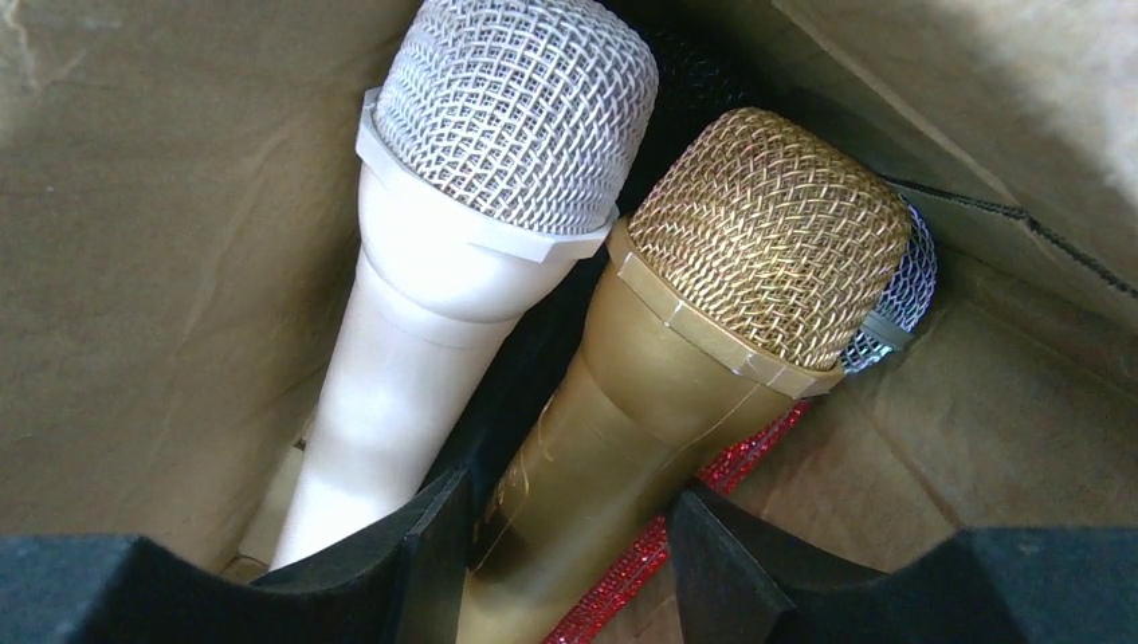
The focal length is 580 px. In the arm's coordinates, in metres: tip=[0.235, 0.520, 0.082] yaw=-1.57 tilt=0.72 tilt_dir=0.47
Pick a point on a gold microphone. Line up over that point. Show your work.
Gold microphone: pixel (756, 251)
Spot straight below the gripper: (570, 473)
Offset right in the picture: about 0.046 m
Offset up in the picture: about 0.054 m
Picture right, in the arm's axes = (cos(yaw), sin(yaw)) = (cos(-1.57), sin(-1.57)) = (0.001, -1.000)
Picture up, in the arm's axes = (-sin(yaw), cos(yaw)) = (1.000, 0.001)
Move = offset right * picture right + offset up * picture up = 0.046 * (0.001, -1.000) + 0.054 * (1.000, 0.001) = (0.054, -0.046) m
Target = tip + move = (0.235, 0.520) + (0.054, -0.046) = (0.289, 0.474) m
Distance to move = sqrt(0.054^2 + (-0.046)^2) = 0.071 m
Lined up before the move (within 0.02 m)? 0.071 >= 0.02, so no
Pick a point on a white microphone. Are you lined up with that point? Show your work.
White microphone: pixel (503, 120)
Spot straight below the gripper: (570, 473)
Offset right in the picture: about 0.009 m (measured parallel to the ground, though from here the point appears left of the landing spot)
Offset up in the picture: about 0.073 m
Picture right, in the arm's axes = (cos(yaw), sin(yaw)) = (cos(-1.57), sin(-1.57)) = (0.001, -1.000)
Picture up, in the arm's axes = (-sin(yaw), cos(yaw)) = (1.000, 0.001)
Move = offset right * picture right + offset up * picture up = 0.009 * (0.001, -1.000) + 0.073 * (1.000, 0.001) = (0.073, -0.009) m
Target = tip + move = (0.235, 0.520) + (0.073, -0.009) = (0.308, 0.511) m
Distance to move = sqrt(0.073^2 + (-0.009)^2) = 0.074 m
Lined up (within 0.02 m)? 0.074 >= 0.02, so no
